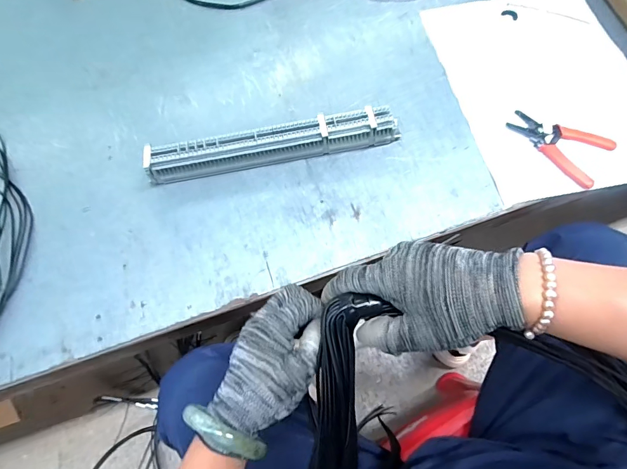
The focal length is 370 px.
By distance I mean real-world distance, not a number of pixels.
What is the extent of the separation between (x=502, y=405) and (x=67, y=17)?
1094mm

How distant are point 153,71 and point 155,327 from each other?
0.486 m

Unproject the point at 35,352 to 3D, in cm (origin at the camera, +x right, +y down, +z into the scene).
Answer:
(-36.9, 15.7, 49.6)

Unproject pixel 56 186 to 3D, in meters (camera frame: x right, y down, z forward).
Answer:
(-0.420, -0.079, 0.611)

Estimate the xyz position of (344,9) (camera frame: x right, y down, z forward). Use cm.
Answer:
(6.2, -44.4, 73.9)

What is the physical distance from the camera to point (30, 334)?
19.83 inches

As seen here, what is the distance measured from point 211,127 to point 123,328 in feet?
1.148

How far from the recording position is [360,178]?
1.861ft

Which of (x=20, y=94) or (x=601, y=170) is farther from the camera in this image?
(x=20, y=94)

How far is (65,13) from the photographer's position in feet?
2.703

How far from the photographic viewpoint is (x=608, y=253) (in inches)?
18.61

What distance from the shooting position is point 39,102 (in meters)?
0.693

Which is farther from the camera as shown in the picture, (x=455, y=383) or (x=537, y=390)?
(x=455, y=383)

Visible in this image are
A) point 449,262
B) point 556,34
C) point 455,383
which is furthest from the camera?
point 455,383

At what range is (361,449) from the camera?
1.556 ft

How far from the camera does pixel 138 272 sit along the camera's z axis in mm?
528

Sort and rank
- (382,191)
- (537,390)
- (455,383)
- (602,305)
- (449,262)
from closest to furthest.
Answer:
1. (602,305)
2. (449,262)
3. (537,390)
4. (382,191)
5. (455,383)

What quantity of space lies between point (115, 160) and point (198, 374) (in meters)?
0.386

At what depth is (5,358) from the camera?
493 millimetres

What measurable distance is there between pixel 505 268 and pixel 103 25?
2.968 ft

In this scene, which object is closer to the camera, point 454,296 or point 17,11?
point 454,296

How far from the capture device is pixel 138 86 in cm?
68.9

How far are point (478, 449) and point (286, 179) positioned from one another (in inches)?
16.64
